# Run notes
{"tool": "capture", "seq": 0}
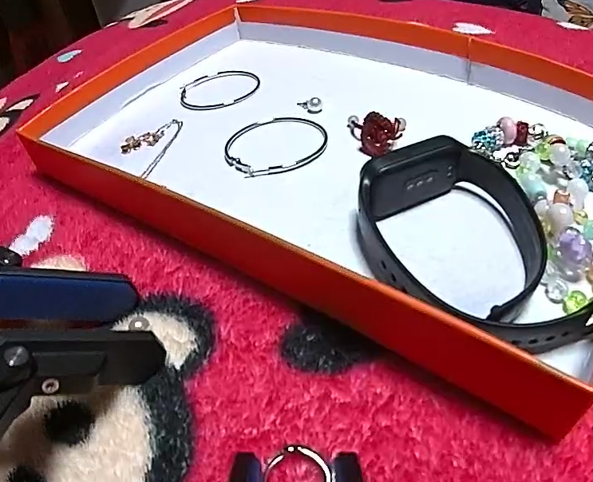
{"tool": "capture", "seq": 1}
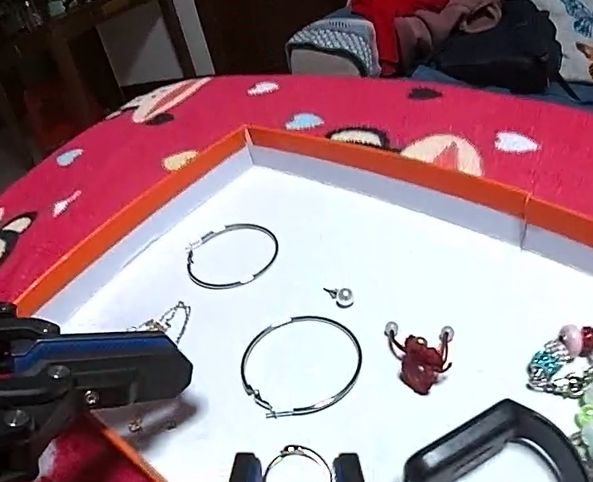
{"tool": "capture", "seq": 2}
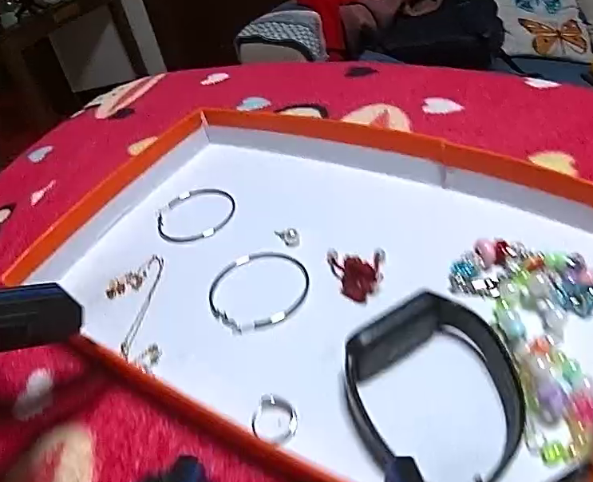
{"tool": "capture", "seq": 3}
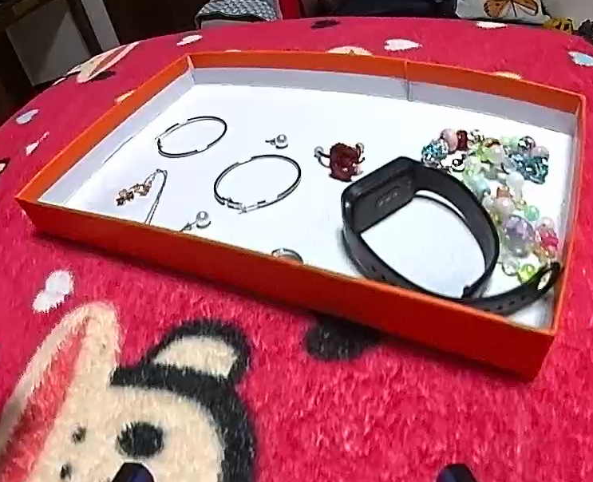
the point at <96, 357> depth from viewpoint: 205 mm
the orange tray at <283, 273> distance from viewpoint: 189 mm
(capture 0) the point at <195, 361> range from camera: 150 mm
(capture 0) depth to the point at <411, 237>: 177 mm
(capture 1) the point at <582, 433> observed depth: 139 mm
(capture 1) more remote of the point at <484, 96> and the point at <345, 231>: The point at <484, 96>
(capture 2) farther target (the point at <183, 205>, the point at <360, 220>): The point at <183, 205>
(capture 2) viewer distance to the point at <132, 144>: 431 mm
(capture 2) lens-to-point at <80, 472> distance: 176 mm
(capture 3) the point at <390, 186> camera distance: 224 mm
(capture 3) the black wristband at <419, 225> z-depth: 227 mm
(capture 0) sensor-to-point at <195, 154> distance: 242 mm
